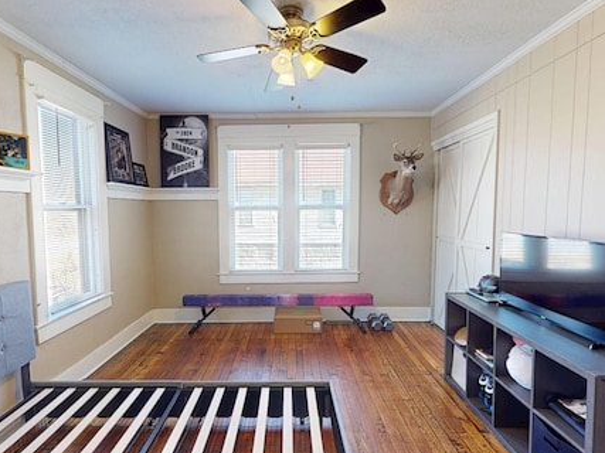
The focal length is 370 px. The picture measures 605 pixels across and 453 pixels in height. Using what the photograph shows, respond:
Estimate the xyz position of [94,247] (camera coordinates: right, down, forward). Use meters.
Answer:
(-1.88, 0.19, 3.25)

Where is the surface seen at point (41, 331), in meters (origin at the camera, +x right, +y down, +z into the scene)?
(-1.80, 0.73, 2.47)

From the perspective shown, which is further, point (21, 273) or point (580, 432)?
point (21, 273)

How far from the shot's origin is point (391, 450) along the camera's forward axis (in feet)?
7.22

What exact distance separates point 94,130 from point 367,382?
3.22m

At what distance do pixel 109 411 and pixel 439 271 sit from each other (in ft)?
11.9

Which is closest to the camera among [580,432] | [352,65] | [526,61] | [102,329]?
[580,432]

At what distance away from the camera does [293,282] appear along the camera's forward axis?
15.2 feet

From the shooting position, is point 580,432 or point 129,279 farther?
point 129,279

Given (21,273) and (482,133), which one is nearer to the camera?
(21,273)

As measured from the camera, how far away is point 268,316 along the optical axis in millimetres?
4632

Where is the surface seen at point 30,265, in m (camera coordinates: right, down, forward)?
(-1.84, 0.26, 2.41)

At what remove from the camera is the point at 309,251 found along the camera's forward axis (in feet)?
15.3

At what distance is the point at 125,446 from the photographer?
1.63m

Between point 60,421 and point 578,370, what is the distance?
8.12 ft

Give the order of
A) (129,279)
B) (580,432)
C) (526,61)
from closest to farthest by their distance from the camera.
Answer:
(580,432), (526,61), (129,279)

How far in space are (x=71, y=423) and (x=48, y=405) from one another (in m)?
0.46

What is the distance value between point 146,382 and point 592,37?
328 cm

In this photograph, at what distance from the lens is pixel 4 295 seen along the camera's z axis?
2037mm

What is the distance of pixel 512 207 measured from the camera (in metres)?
2.98

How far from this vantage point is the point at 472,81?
11.3ft

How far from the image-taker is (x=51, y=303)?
2.69 meters

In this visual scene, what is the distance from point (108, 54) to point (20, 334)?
79.0 inches
